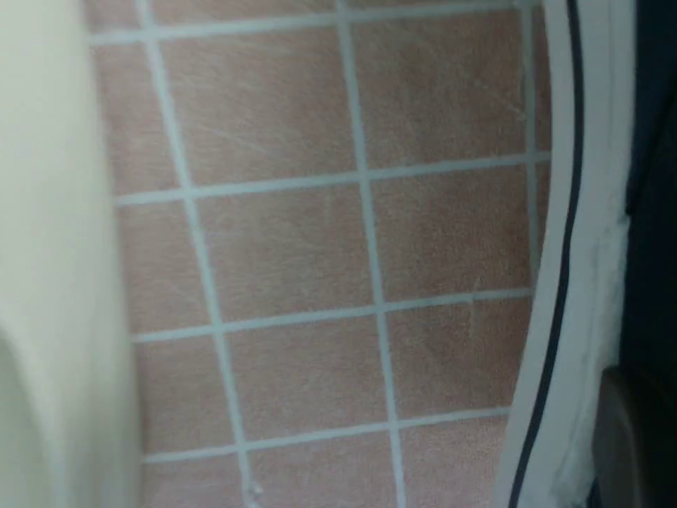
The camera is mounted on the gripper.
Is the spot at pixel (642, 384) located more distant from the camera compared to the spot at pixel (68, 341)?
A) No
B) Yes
A) No
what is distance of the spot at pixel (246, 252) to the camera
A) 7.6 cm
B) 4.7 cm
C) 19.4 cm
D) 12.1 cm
C) 19.4 cm
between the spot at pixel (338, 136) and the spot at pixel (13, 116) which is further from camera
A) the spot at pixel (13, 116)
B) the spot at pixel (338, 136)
B) the spot at pixel (338, 136)
